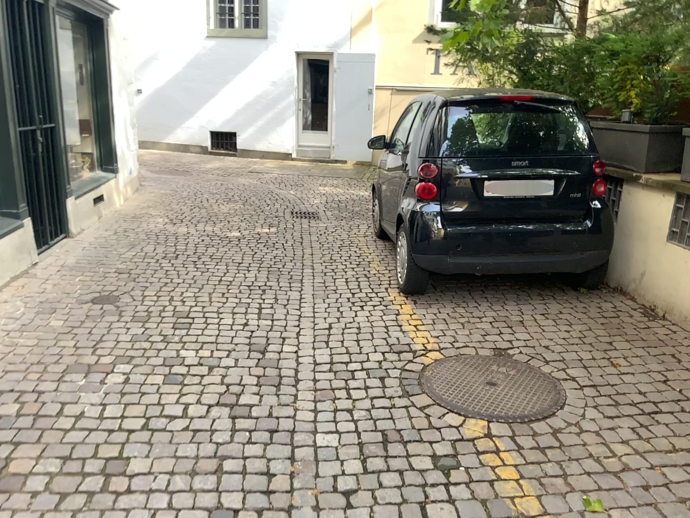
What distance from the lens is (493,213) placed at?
4168mm

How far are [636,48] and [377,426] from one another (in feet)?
11.3

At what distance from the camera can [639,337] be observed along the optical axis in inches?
141

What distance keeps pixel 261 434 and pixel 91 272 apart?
276cm

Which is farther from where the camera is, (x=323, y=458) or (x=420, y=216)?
(x=420, y=216)

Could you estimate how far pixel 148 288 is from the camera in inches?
171

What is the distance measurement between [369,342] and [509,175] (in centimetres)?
156

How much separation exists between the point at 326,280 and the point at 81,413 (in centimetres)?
248

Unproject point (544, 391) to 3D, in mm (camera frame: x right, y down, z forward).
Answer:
(1055, 678, 2945)

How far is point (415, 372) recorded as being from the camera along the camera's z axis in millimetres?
3184

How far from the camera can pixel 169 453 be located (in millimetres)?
2389

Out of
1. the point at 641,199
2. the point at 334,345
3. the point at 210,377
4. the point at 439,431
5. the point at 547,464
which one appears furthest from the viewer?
the point at 641,199

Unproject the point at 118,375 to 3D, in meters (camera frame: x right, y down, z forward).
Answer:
(-1.16, 0.61, 3.02)

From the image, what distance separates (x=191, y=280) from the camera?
4609mm

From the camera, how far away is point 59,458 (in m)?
2.31

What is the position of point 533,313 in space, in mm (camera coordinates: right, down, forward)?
(1364, 376, 4016)

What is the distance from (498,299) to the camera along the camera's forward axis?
430 centimetres

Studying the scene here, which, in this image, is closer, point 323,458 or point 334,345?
point 323,458

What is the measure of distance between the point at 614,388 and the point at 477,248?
142 centimetres

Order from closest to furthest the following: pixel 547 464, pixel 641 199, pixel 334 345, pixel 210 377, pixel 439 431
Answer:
pixel 547 464
pixel 439 431
pixel 210 377
pixel 334 345
pixel 641 199

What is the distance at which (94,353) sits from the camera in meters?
3.24

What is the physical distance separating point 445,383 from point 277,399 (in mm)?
889

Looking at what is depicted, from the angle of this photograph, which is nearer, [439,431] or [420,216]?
[439,431]
